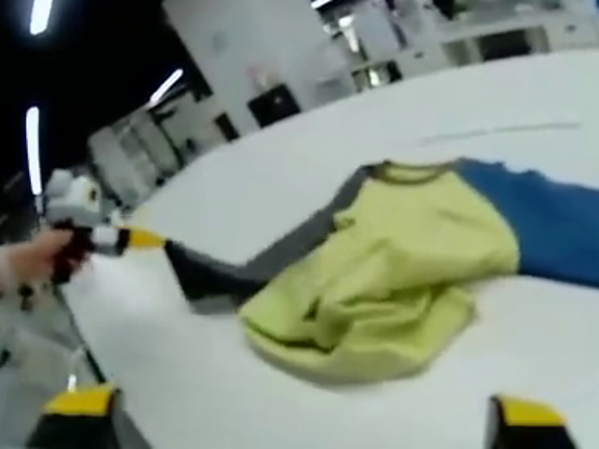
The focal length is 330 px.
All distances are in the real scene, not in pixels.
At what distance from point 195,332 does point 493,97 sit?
27.17 inches

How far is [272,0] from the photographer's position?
2.613m

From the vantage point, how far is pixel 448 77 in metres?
0.842

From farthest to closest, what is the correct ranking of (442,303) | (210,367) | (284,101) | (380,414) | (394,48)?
(284,101), (394,48), (210,367), (442,303), (380,414)

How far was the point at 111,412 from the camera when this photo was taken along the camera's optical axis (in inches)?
3.04

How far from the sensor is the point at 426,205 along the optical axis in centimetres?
35.1

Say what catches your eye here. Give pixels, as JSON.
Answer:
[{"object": "grey sleeve", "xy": [253, 259]}]

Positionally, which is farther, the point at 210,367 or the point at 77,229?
the point at 77,229

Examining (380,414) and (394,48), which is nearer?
(380,414)

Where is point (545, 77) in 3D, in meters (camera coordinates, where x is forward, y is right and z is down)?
(0.522, 0.556, -0.343)

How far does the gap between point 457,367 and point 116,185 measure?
5.883 meters

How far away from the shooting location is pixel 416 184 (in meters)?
0.402

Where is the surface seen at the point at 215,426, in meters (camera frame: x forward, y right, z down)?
(0.235, -0.073, 0.174)

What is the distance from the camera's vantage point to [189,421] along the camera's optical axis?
0.818 ft

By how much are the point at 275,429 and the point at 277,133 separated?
1201 mm

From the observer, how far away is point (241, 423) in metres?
0.227

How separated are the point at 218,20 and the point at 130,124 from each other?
3.217 metres

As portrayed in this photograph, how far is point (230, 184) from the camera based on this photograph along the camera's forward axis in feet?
3.051
